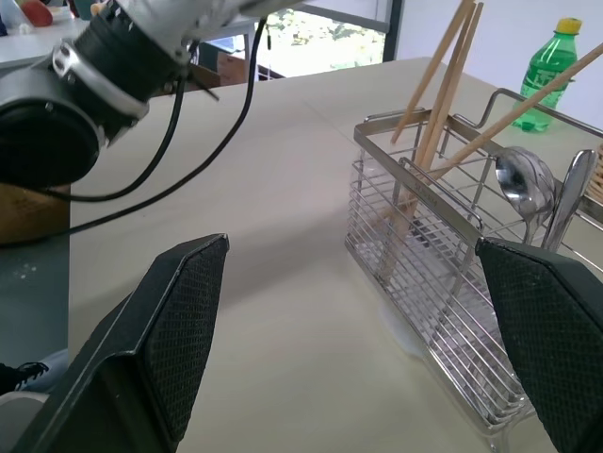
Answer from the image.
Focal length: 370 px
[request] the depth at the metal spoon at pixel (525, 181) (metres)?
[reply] Approximately 0.208 metres.
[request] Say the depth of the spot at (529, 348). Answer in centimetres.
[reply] Maybe 7.7 centimetres.
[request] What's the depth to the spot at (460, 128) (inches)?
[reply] Looks like 11.6 inches.
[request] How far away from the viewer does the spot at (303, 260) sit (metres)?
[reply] It's 0.364 metres away.
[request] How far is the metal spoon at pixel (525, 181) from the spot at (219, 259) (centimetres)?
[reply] It's about 19.0 centimetres.
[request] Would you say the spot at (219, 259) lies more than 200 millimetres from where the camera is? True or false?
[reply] false
